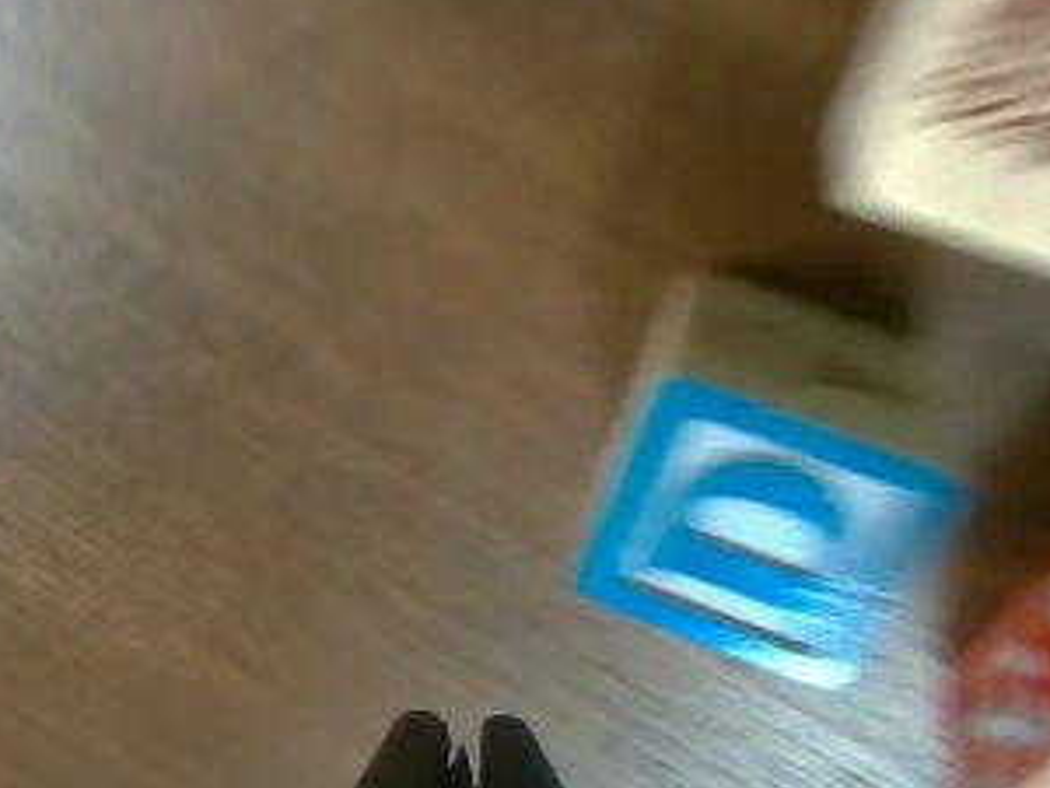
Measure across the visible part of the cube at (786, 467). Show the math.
True size ~ 4.0 cm
Edges: (720, 649), (841, 320)
Size in the image = sqrt((841 - 720)**2 + (649 - 320)**2) = 351 px
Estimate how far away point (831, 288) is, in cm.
13.2
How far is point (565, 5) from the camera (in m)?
0.126
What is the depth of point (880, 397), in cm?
12.2
